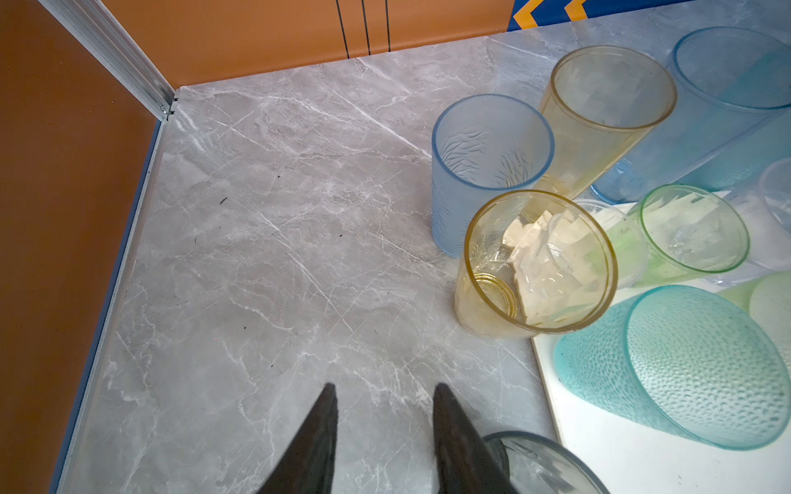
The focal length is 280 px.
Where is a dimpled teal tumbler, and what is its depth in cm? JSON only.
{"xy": [704, 398], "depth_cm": 17.7}
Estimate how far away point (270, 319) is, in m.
0.30
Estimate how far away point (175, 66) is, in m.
0.47
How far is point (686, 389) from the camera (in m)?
0.19
